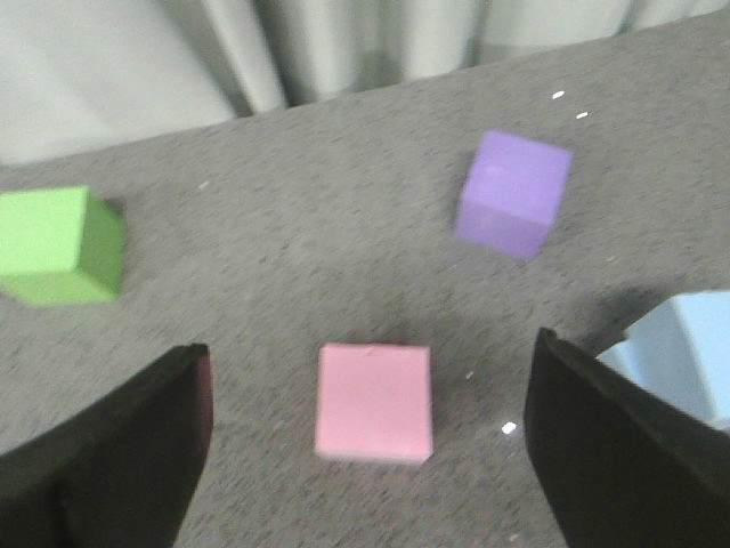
**To crop the blue block at (673,353) out of this picture while leaving the lighter purple cube at (518,176) in, which edge, left or right, should the crop come from?**
right

**If the green cube at (62,239) were pushed sideways until it fit snugly against the blue block at (673,353), which way would it travel in the photo, left or right?**
right

**If you removed whichever of the lighter purple cube at (518,176) or the green cube at (62,239) is further left in the image, which would remain?**
the lighter purple cube

**Would the lighter purple cube at (518,176) have a smaller row number than the blue block at (673,353) in an image array where row 0 is the top?**
yes

